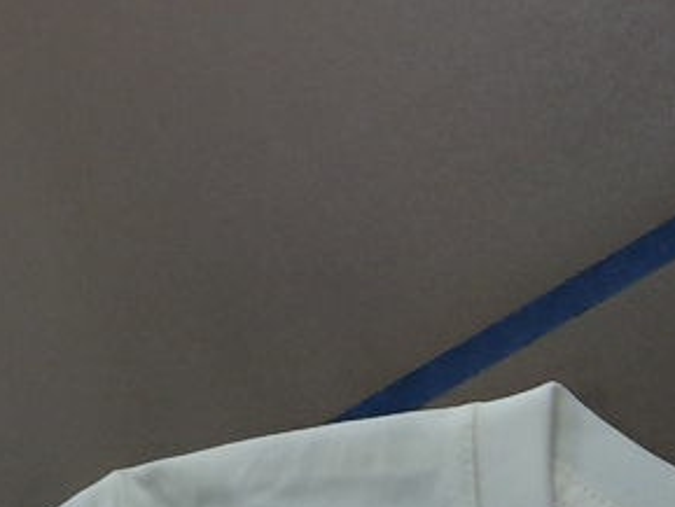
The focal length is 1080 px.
(1) I'd like the distance from the camera to the point at x=342, y=80. I need it in inches. Format: JSON
Solution: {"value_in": 14}
(2) Tell me the distance from the viewpoint to the point at x=573, y=269. I need it in inches. Format: JSON
Solution: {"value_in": 12}
(3) Along the viewing direction, how far away is the point at x=3, y=297? I need it in inches. Format: JSON
Solution: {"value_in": 14}
(4) Estimate the camera's range to the point at x=19, y=176. I need it in inches. Format: JSON
Solution: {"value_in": 15}
(5) please estimate depth for the point at x=115, y=304
I need it in inches. Format: JSON
Solution: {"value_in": 14}
